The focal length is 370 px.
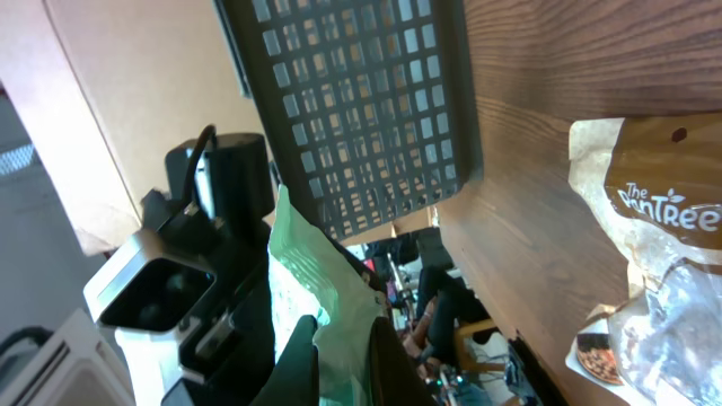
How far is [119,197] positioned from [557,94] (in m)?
0.95

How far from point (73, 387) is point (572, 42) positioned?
282.5cm

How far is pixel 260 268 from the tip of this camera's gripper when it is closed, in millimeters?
129

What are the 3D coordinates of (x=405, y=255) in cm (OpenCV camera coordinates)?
(44.3, 50.9, 344.7)

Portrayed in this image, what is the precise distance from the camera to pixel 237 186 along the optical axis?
251 millimetres

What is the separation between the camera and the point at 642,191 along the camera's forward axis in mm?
201

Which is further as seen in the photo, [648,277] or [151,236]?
[648,277]

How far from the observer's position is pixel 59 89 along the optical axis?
31.48 inches

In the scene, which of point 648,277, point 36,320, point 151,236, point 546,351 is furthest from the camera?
point 36,320

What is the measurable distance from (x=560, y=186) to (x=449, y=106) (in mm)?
184

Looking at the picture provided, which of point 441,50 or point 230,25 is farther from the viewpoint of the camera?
point 441,50

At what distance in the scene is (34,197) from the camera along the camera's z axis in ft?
9.48

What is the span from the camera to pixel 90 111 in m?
0.82

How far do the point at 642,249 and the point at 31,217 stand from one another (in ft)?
12.71

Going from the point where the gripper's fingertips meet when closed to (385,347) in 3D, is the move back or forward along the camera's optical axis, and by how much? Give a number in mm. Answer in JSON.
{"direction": "back", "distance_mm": 17}

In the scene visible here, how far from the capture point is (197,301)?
21.2 cm

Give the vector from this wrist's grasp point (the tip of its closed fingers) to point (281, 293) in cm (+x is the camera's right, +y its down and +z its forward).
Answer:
(-2.3, -0.7, 1.5)

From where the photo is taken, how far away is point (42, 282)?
3004mm

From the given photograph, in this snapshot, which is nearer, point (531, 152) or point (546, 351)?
point (531, 152)

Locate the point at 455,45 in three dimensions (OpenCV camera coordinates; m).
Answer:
(0.121, -0.194, 0.456)

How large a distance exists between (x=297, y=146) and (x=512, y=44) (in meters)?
0.26

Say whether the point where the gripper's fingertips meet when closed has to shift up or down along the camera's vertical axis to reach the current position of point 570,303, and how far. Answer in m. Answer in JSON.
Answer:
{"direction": "down", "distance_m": 0.074}

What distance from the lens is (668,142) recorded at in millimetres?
193

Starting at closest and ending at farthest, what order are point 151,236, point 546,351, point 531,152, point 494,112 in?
point 151,236
point 531,152
point 494,112
point 546,351

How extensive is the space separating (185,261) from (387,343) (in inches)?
5.07

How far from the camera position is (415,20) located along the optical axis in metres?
0.43

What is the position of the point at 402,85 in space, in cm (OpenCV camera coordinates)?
(5.5, -14.5, 45.8)
